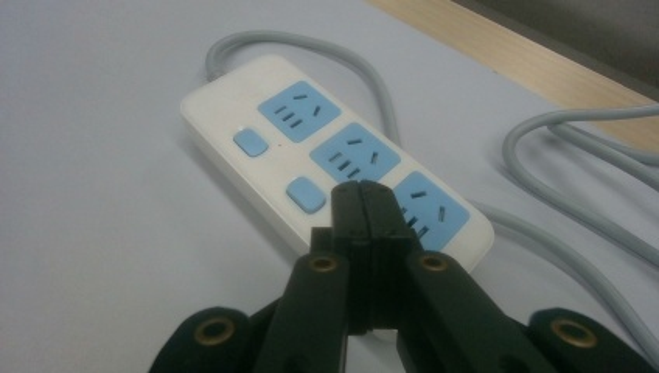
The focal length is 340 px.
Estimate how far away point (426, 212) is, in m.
0.156
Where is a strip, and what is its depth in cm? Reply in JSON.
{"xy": [257, 100], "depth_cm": 18.6}
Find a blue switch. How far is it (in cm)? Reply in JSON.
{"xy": [305, 193], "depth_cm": 15.6}
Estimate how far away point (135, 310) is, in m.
0.155
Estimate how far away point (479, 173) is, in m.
0.205
